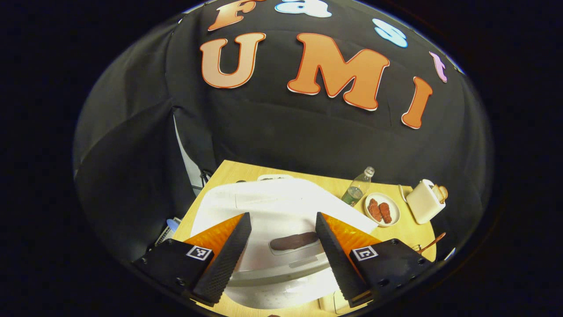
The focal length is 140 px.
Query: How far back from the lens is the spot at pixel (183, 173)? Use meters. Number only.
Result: 0.793
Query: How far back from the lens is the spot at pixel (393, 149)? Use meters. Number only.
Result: 0.510
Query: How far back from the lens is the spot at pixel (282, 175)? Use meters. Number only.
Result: 0.604
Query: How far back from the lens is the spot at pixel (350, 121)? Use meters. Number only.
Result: 0.481
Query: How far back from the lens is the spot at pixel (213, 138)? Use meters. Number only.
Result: 0.691
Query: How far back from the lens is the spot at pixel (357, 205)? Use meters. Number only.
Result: 0.477
